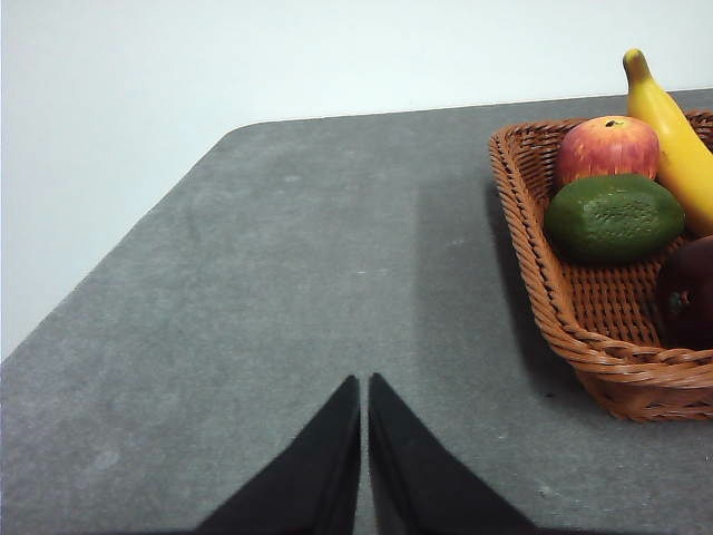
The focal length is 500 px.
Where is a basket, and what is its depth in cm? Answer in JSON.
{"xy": [595, 312], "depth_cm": 31.9}
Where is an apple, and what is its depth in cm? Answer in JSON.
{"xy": [609, 144], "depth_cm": 36.8}
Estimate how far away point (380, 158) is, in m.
0.627
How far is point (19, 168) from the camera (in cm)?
81.5
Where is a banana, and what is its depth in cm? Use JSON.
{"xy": [684, 175], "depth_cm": 35.2}
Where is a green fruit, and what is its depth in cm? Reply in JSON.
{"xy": [609, 217], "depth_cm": 32.9}
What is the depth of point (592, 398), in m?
0.276
